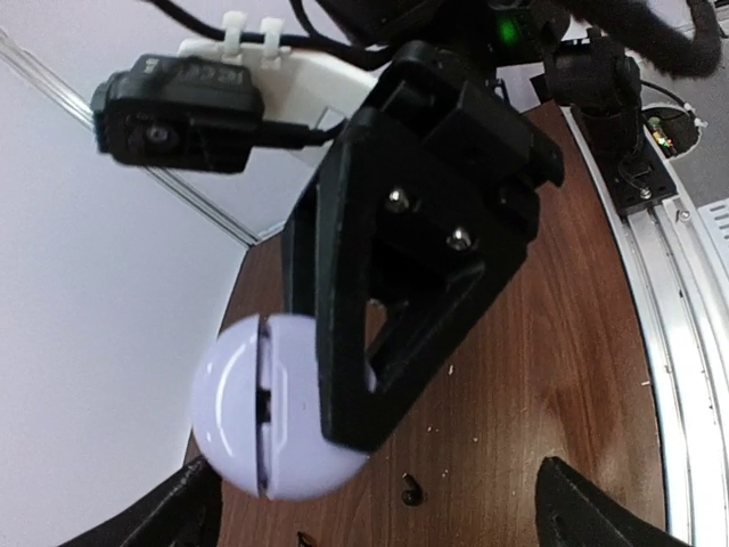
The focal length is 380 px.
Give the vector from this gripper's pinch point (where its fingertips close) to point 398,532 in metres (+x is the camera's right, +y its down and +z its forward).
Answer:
(0.021, 0.175, 0.211)

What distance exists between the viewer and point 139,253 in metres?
0.664

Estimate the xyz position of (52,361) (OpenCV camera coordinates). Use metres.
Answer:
(-0.536, 0.127, 0.477)

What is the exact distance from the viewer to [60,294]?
51.8 centimetres

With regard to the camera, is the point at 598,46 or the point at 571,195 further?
the point at 571,195

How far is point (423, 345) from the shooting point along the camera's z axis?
98mm

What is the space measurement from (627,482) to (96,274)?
80.6 cm

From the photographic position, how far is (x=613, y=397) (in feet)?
0.831

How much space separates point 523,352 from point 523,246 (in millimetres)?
245

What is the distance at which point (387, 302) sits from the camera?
134mm

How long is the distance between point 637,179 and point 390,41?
1.006 ft

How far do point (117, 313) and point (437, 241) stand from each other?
69.9cm

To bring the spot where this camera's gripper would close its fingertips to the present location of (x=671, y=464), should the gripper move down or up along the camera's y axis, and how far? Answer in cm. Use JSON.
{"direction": "down", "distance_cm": 7.5}

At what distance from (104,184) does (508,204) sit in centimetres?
80.7

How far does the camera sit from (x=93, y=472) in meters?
0.472

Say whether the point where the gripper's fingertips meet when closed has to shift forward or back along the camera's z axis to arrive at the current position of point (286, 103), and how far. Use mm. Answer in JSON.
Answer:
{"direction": "forward", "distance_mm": 23}

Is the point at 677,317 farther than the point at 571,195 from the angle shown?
No

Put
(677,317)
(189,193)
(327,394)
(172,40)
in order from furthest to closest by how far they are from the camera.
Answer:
(189,193)
(172,40)
(677,317)
(327,394)

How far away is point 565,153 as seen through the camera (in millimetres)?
407

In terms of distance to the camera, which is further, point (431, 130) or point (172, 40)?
point (172, 40)

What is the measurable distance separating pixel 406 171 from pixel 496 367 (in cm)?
28.1

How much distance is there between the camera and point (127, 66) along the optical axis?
1.747ft

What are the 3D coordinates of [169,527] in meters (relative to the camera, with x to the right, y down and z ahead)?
(-0.045, 0.053, 0.065)

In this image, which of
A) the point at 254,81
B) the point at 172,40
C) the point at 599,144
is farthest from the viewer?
the point at 172,40

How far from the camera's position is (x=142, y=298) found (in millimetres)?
648

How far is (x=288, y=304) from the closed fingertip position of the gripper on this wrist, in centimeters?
5.9

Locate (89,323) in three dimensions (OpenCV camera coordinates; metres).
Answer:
(-0.505, 0.067, 0.550)
